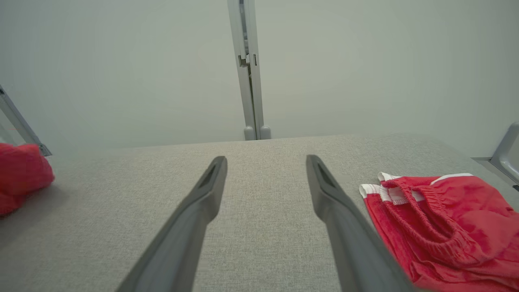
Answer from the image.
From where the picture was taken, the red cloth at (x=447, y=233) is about 18.9 centimetres away.
